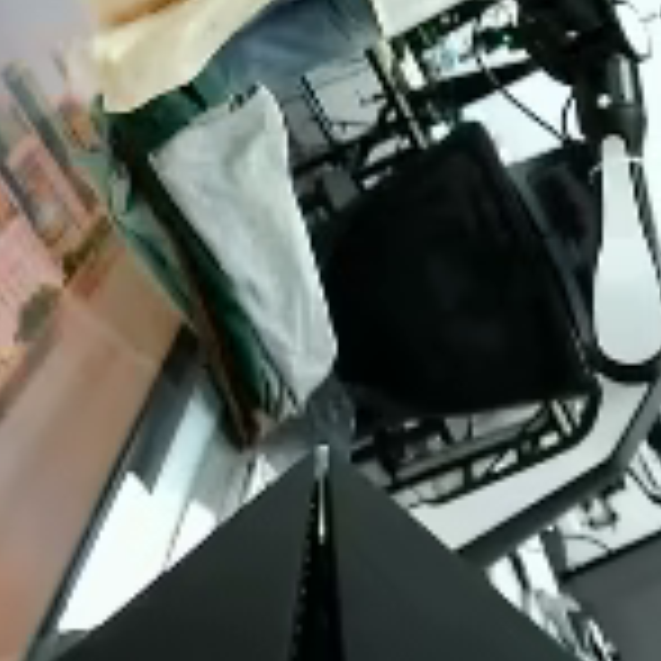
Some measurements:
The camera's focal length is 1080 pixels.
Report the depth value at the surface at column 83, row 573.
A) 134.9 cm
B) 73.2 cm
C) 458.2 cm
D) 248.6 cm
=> B) 73.2 cm
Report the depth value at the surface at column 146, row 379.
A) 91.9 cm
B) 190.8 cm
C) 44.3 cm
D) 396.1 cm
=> A) 91.9 cm
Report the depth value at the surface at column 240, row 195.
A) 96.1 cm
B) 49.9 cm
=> A) 96.1 cm
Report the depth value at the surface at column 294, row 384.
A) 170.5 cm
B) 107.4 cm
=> B) 107.4 cm
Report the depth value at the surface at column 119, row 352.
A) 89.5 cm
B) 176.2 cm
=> A) 89.5 cm
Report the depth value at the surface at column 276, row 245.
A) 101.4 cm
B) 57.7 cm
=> A) 101.4 cm
